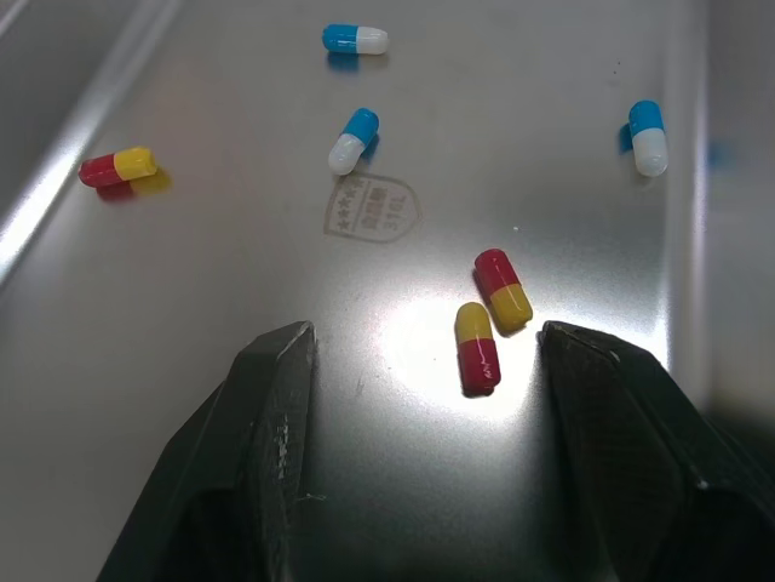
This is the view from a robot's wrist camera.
Question: To crop the blue-white capsule @ (x=361, y=127) out of this picture while leaving the blue-and-white capsule @ (x=647, y=127) in, which edge, left or right, should the crop come from?
A. right B. left
Answer: B

Question: If this image were projected onto a thin translucent screen, which side of the blue-and-white capsule @ (x=647, y=127) would the blue-white capsule @ (x=361, y=127) seem to be on, left or right, to someone standing behind the screen?
A. right B. left
Answer: A

Question: A caption banner slides in from one edge of the photo. From which edge, bottom or top, must it come to cover the blue-and-white capsule @ (x=647, y=127) before the red-yellow capsule @ (x=477, y=354)?
A. top B. bottom
Answer: A

